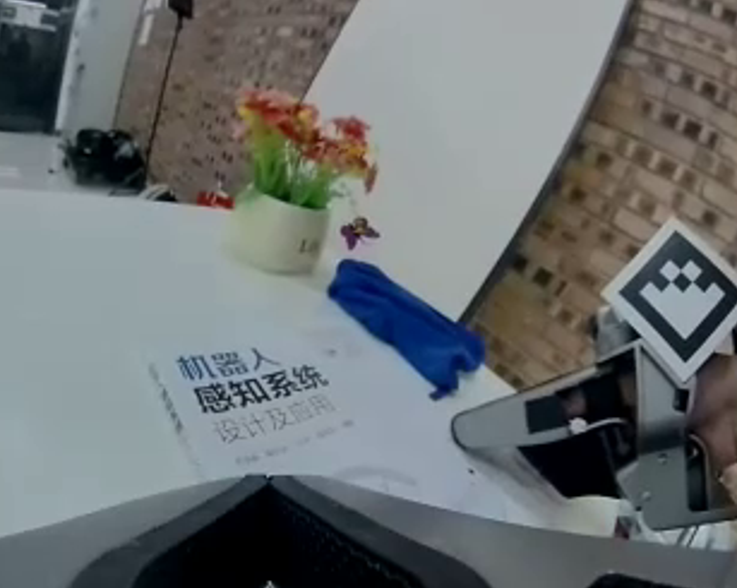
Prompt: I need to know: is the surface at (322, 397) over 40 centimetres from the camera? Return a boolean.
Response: False

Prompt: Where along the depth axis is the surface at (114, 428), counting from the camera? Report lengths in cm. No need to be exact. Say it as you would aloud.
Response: Fifteen centimetres

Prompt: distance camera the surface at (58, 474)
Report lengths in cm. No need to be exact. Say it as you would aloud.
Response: Eleven centimetres

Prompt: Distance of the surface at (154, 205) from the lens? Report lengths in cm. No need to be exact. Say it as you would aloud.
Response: Forty-two centimetres

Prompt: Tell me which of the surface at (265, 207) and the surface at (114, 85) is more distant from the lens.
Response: The surface at (114, 85)

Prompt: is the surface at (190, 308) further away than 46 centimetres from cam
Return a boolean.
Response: False

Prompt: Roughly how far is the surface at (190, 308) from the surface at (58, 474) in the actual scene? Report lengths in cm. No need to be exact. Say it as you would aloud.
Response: Seventeen centimetres

